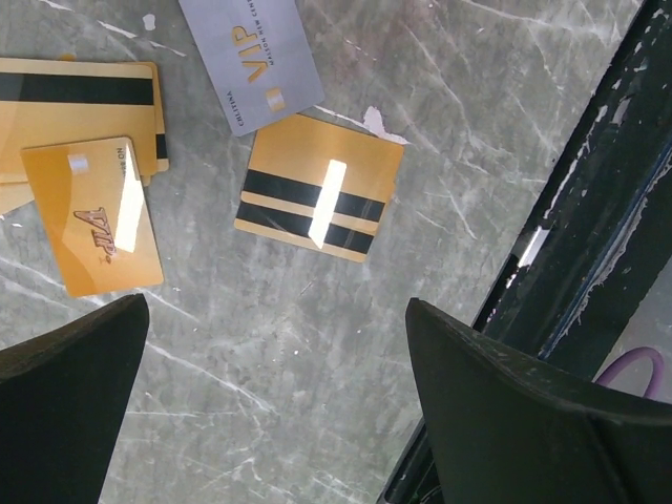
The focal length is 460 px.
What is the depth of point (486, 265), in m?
0.308
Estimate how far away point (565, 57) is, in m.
0.265
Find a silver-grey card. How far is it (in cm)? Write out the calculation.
Position in the image: (250, 37)
Opposite edges: (208, 69), (303, 30)
Apparent size = sqrt((303 - 208)**2 + (69 - 30)**2) = 103 px
True size ~ 5.2 cm
Depth = focal length * true size / apparent size = 460 * 5.2 / 103 = 23.2 cm
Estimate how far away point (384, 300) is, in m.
0.302
